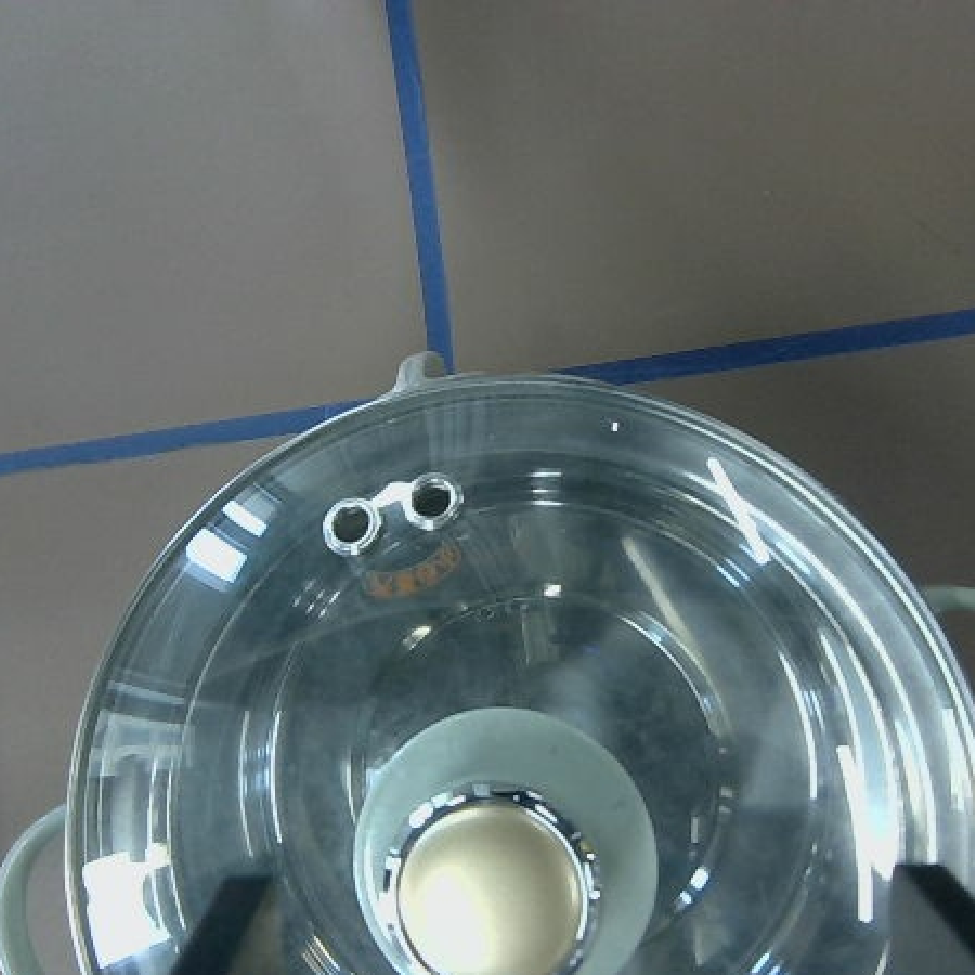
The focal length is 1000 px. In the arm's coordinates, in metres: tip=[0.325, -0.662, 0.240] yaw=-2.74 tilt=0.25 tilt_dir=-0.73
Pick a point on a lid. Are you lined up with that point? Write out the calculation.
Lid: at (523, 724)
Going straight down, the gripper lands at: (586, 836)
Gap right in the picture: about -0.015 m
Gap up in the picture: about 0.021 m
Picture right, in the arm's axes = (cos(yaw), sin(yaw)) = (cos(-2.74), sin(-2.74)) = (-0.920, -0.391)
Picture up, in the arm's axes = (-sin(yaw), cos(yaw)) = (0.391, -0.920)
Move = gap right * picture right + gap up * picture up = -0.015 * (-0.920, -0.391) + 0.021 * (0.391, -0.920) = (0.022, -0.013) m
Goal = tip + move = (0.325, -0.662) + (0.022, -0.013) = (0.347, -0.675) m
Length of the move = sqrt(0.022^2 + (-0.013)^2) = 0.026 m
Lined up (within 0.02 m)? 0.026 >= 0.02, so no
